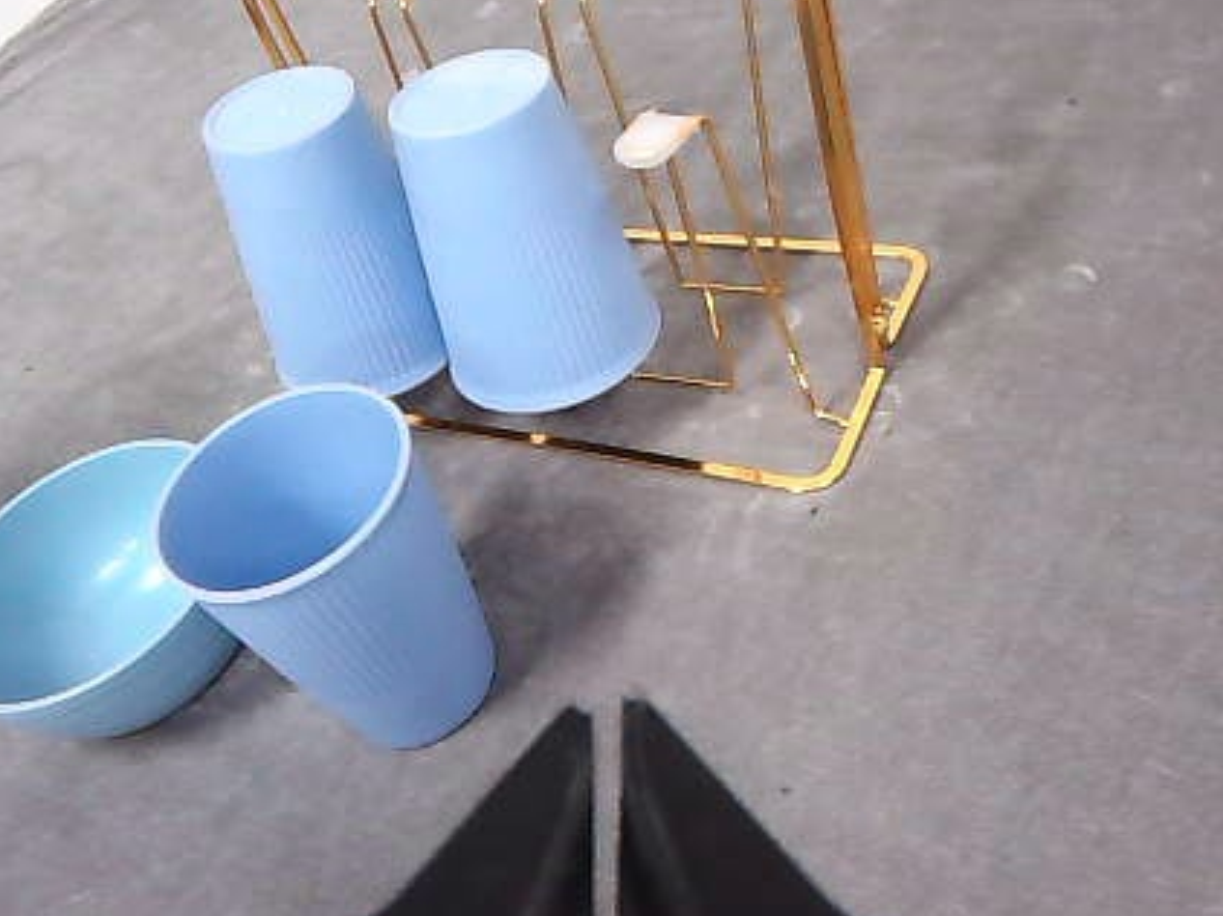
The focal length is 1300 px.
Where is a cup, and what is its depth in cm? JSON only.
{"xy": [331, 566], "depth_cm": 35.6}
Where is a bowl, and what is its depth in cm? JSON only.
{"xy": [71, 592], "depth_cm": 51.3}
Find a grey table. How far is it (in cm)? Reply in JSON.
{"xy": [1157, 531], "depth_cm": 40.8}
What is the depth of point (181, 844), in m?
0.445
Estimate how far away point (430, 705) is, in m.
0.420
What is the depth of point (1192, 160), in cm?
51.4
